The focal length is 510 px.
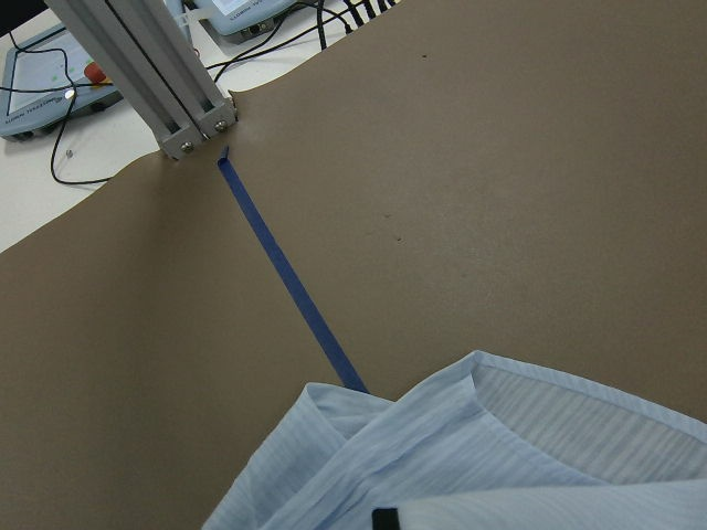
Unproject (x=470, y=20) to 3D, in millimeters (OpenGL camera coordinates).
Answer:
(96, 202, -424)

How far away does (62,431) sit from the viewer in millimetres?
334

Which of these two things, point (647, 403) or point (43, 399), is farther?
point (43, 399)

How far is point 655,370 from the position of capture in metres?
0.255

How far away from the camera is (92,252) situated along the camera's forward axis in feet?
1.348

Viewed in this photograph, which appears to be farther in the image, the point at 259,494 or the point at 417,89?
the point at 417,89

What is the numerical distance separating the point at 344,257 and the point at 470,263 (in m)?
0.083

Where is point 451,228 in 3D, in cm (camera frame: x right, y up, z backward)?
(6.2, 2.3, -33.0)

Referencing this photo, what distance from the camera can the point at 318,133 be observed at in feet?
1.336

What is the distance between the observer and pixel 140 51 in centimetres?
35.9

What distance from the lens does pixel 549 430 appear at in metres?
0.253

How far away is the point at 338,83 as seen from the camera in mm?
430

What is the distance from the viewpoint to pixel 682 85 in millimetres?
335

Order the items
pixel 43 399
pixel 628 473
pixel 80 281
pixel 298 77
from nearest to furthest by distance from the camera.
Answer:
pixel 628 473 < pixel 43 399 < pixel 80 281 < pixel 298 77

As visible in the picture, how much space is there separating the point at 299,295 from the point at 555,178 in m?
0.181

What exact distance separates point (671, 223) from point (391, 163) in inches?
7.09

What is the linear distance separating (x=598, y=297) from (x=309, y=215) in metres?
0.195

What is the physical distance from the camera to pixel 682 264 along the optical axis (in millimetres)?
277

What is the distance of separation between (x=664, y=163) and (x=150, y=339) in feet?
1.148

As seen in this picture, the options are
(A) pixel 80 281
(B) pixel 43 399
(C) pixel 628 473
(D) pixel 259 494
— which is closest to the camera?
(C) pixel 628 473

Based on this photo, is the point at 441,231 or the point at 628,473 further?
the point at 441,231

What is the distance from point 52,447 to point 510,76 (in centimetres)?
40.9

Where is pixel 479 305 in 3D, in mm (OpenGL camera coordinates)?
(73, -24, -298)
